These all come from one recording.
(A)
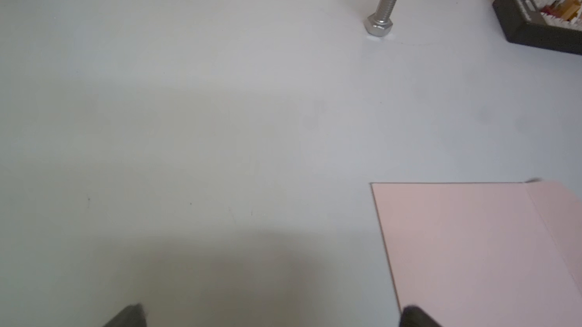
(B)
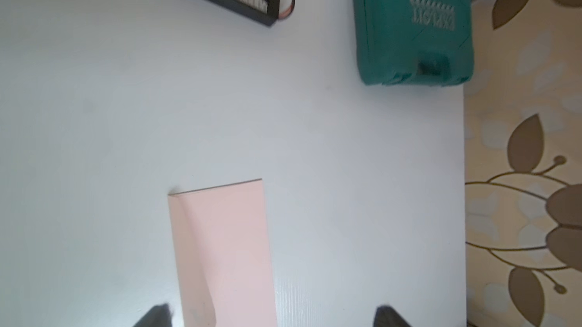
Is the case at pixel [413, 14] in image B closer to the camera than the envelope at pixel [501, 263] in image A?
No.
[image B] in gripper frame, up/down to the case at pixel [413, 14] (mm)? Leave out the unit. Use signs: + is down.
-105
